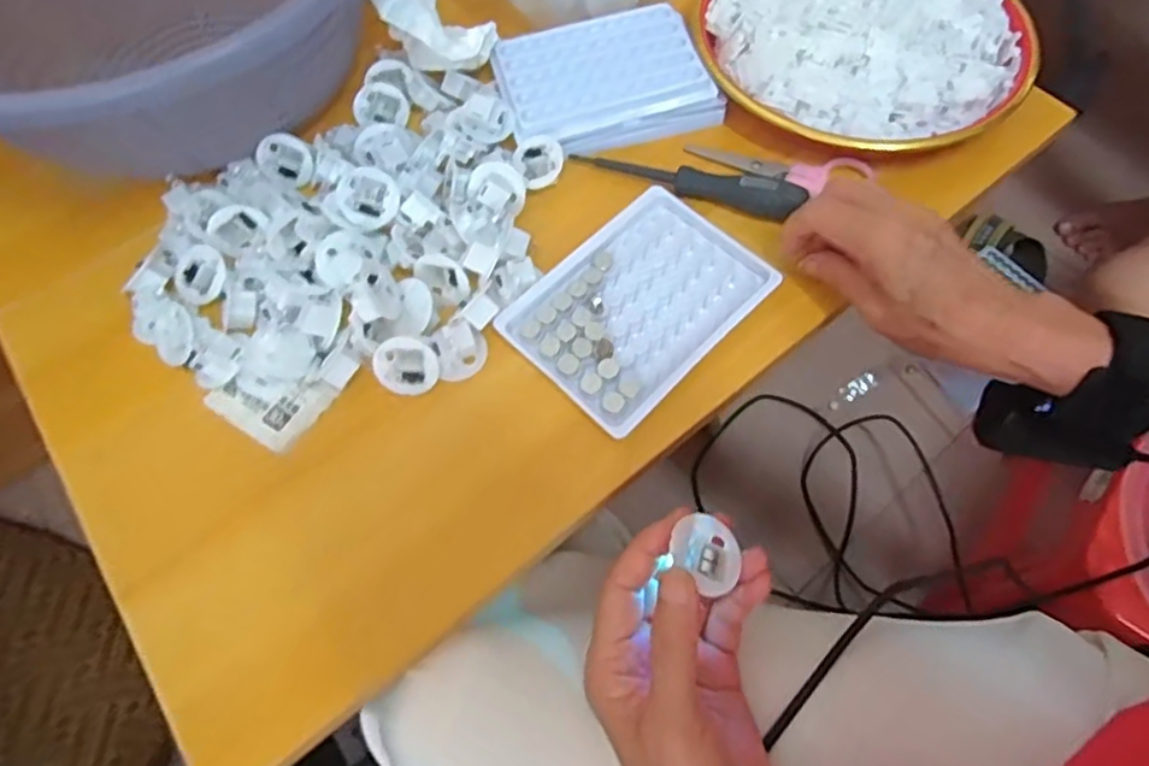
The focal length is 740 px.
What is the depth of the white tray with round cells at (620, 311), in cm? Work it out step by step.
Edge pixels: (713, 224), (554, 383)
Real size parallel to the image plane ≈ 12.3 cm
Size in the image = √((713 - 554)² + (383 - 224)²) = 225 px
Distance from the camera = focal length × real size / size in the image = 740 × 12.3 / 225 = 40.5 cm
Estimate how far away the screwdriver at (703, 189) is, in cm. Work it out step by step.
Edge pixels: (569, 158), (809, 198)
Real size parallel to the image plane ≈ 14.6 cm
Size in the image = √((809 - 569)² + (198 - 158)²) = 243 px
Distance from the camera = focal length × real size / size in the image = 740 × 14.6 / 243 = 44.5 cm
